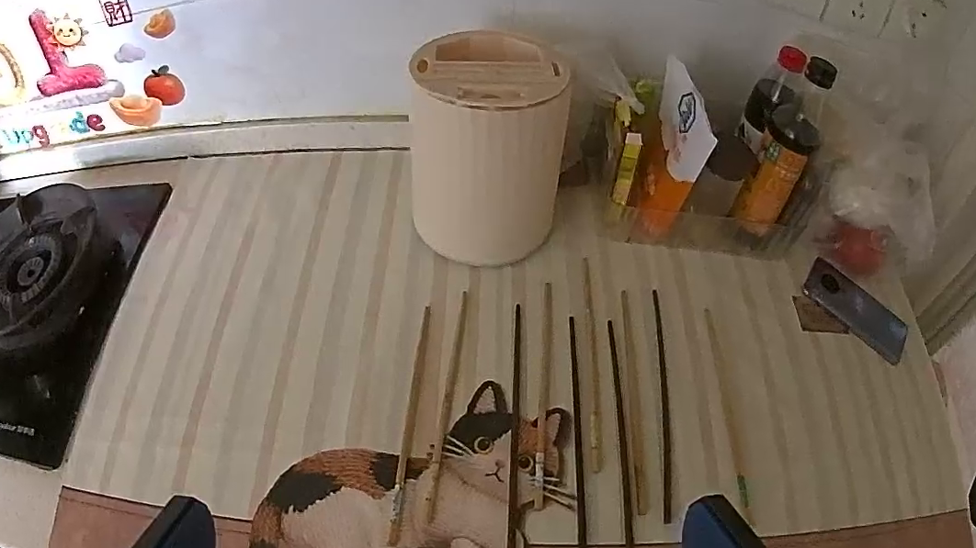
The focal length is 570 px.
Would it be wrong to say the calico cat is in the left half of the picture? No.
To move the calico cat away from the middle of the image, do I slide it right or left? Left.
